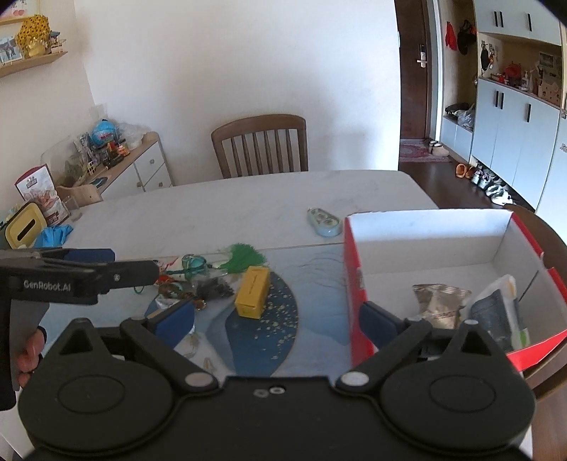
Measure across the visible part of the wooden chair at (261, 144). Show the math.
Actual span ≈ 44.8 cm
Opposite edges: (213, 149), (307, 141)
Span in pixels = sqrt((307 - 213)^2 + (149 - 141)^2) = 94 px
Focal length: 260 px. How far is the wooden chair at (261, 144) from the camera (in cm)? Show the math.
Depth = focal length * actual span / span in pixels = 260 * 44.8 / 94 = 123.9 cm
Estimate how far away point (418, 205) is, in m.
0.510
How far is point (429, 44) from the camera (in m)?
1.935
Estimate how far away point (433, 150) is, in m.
2.408
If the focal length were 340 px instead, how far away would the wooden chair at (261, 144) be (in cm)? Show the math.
Depth = focal length * actual span / span in pixels = 340 * 44.8 / 94 = 162.0 cm
